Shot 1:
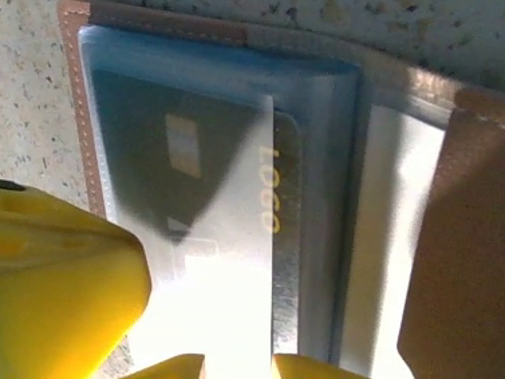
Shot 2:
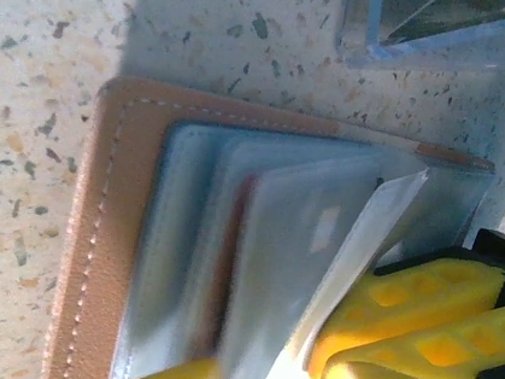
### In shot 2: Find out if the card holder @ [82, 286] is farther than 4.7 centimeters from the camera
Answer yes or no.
yes

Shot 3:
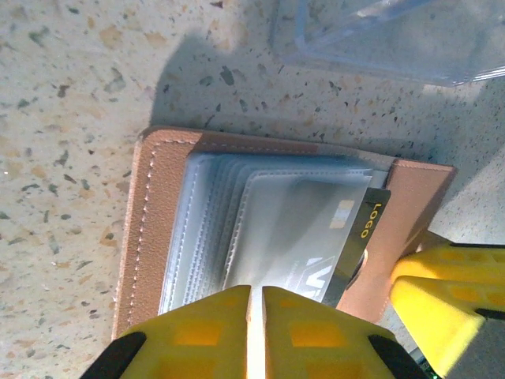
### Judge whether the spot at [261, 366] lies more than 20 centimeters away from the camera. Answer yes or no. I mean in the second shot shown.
no

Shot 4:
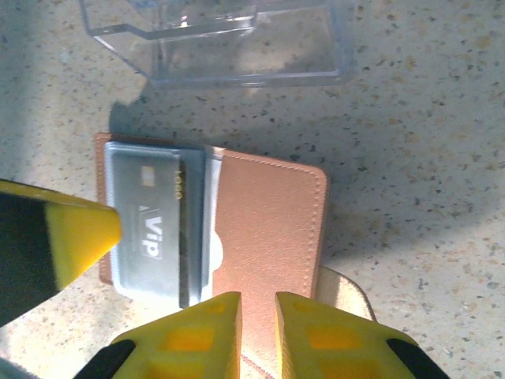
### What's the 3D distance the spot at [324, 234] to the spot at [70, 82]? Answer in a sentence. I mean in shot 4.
The spot at [324, 234] and the spot at [70, 82] sit about 18.9 centimeters from each other.

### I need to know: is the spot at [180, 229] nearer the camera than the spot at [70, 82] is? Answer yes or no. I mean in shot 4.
yes

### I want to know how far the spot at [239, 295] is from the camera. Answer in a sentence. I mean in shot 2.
The depth of the spot at [239, 295] is 9.9 centimeters.

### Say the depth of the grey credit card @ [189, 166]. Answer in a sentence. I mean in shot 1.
The grey credit card @ [189, 166] is at a depth of 9.8 centimeters.

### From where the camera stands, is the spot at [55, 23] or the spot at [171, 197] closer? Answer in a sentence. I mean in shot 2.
Between the spot at [55, 23] and the spot at [171, 197], the lens is nearest to the spot at [55, 23].

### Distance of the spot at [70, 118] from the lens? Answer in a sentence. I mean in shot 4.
From the lens, the spot at [70, 118] is about 20.9 centimeters away.

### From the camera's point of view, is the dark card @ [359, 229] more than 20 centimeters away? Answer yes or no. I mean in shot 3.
no

